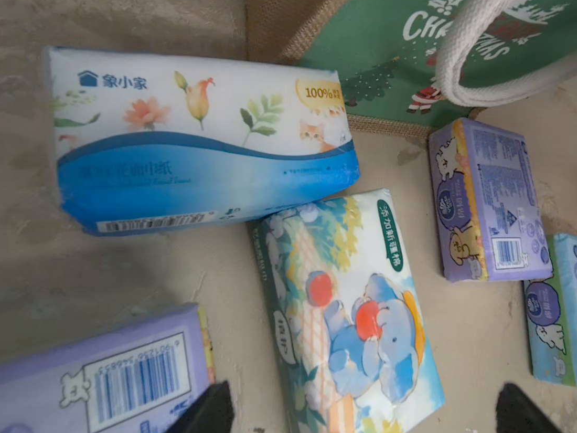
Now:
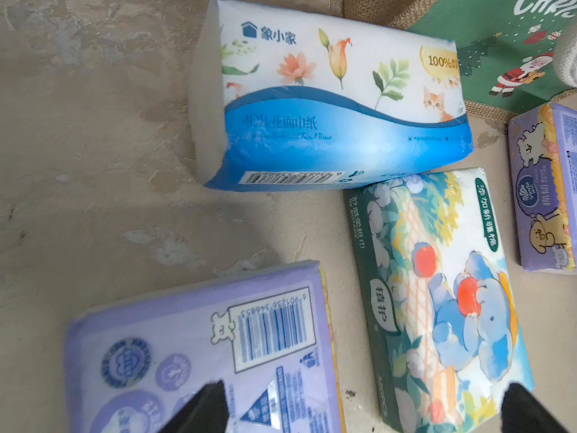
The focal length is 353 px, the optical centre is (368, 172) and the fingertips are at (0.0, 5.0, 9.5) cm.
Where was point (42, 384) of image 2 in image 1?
out of view
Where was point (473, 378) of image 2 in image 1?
[373, 402]
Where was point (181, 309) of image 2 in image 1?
[23, 375]
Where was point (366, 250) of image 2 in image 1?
[268, 281]
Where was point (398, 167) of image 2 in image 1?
[279, 200]
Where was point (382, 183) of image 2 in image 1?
[275, 215]
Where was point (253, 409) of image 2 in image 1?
out of view
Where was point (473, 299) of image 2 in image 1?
[373, 323]
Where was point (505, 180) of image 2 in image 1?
[428, 195]
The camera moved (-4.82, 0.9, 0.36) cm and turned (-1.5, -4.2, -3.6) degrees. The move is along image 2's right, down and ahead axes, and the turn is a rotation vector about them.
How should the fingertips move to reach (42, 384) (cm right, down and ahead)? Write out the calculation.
Same point in image 1: out of view, so can't triangulate
Depth by eye ≈ 15.2 cm
Right of the camera ≈ -14.1 cm
Down from the camera ≈ 8.6 cm
Offset = (right, down, depth) − fingertips = (-14.1, 8.6, 15.2) − (0.0, 5.0, 9.5) = (-14.1, 3.6, 5.7) cm
If I closed now, would that point be between the fingertips? no
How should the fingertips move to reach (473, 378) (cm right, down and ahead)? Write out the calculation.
Same point in image 1: (373, 402)
Lens distortion: small
Corrected for the turn = (373, 402) rotated by (1.5, 4.2, 3.6) degrees = (385, 390)
Parallax in x = 385 − 473 = -88 px
Pixels from centre = 385 − 368 = 17 px
Depth = (focal length × move right − pixels from centre × move ahead) / parallax = (353 × (-4.82) − 17 × 0.36) / (-88) = (-1701.46 − 6.12) / (-88) = -1707.58 / (-88) = 19.4 cm
Right of the camera ≈ 5.8 cm
Down from the camera ≈ 10.6 cm
Offset = (right, down, depth) − fingertips = (5.8, 10.6, 19.4) − (0.0, 5.0, 9.5) = (5.8, 5.6, 9.9) cm
If I closed now, would that point be between the fingertips? no
